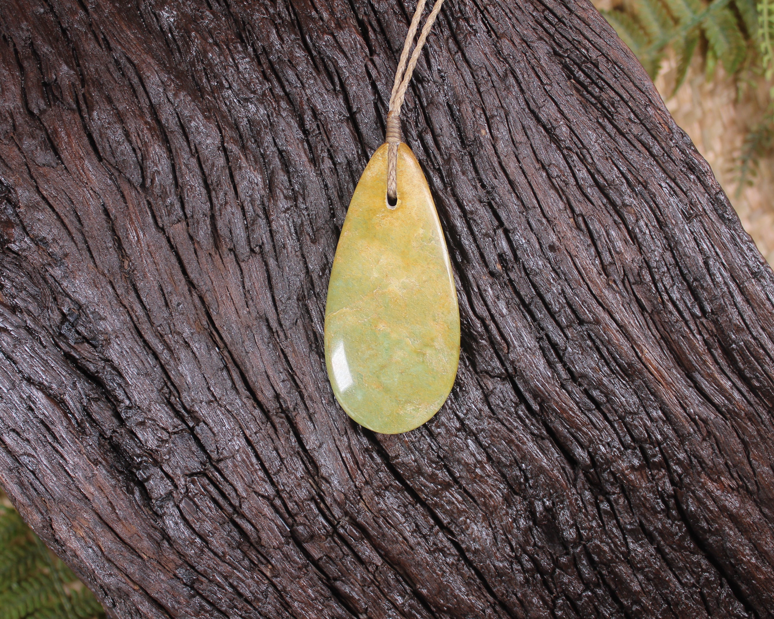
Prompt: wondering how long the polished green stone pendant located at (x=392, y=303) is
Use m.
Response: 0.062 metres.

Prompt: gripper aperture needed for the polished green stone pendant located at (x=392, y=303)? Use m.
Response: 0.027 metres.

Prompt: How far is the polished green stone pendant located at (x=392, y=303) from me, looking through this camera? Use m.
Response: 0.137 metres.

